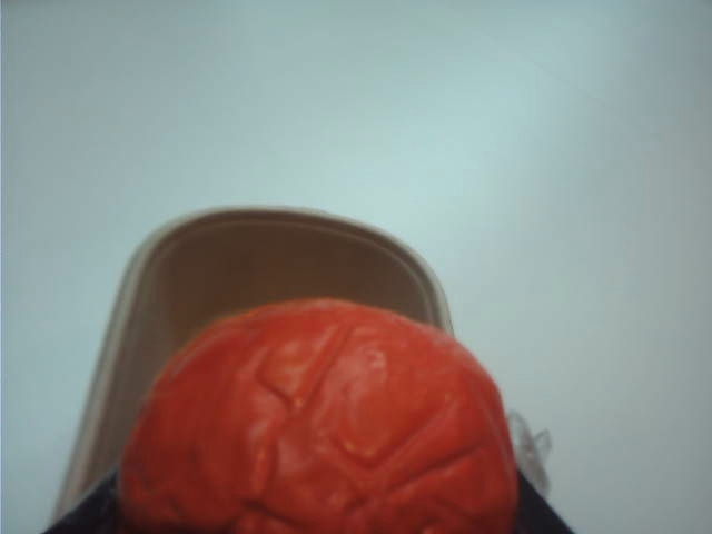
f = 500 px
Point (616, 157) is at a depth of 40.7 centimetres.
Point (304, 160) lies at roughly 29.9 centimetres from the camera.
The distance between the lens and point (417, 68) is 41.6 centimetres.
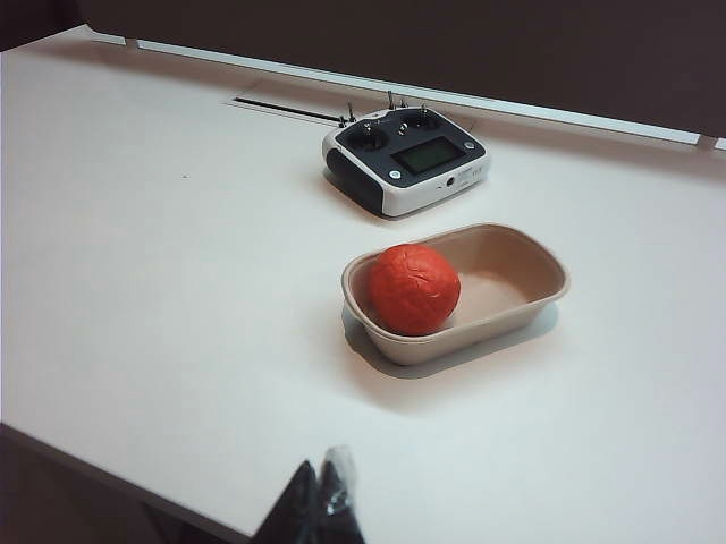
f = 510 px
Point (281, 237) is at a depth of 54.4 centimetres.
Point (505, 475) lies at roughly 34.7 centimetres from the camera.
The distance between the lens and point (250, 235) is 54.5 centimetres.
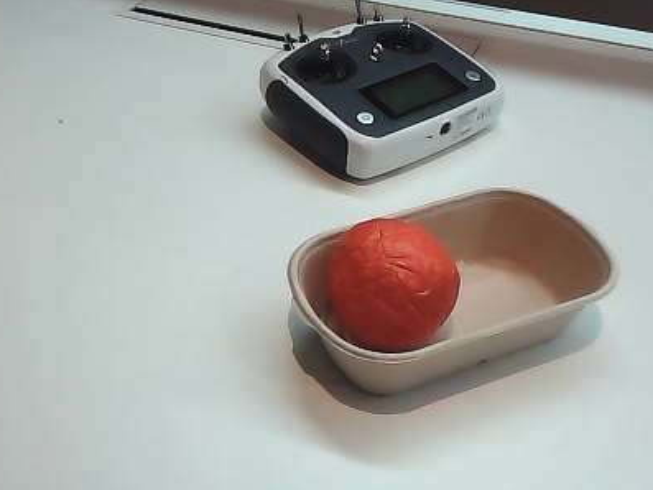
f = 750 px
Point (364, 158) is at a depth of 55.6 centimetres.
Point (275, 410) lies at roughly 40.5 centimetres from the camera.
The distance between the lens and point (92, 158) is 59.3 centimetres.
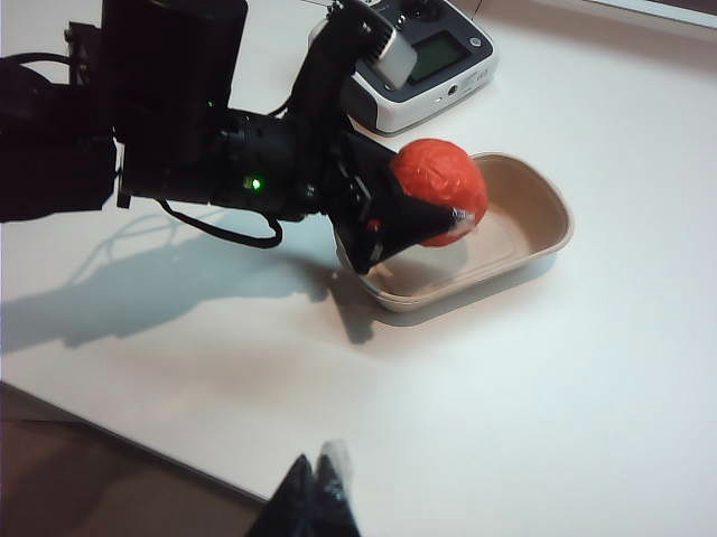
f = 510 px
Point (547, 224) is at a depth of 42.9 centimetres.
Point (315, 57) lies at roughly 27.7 centimetres from the camera.
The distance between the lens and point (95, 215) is 45.7 centimetres.
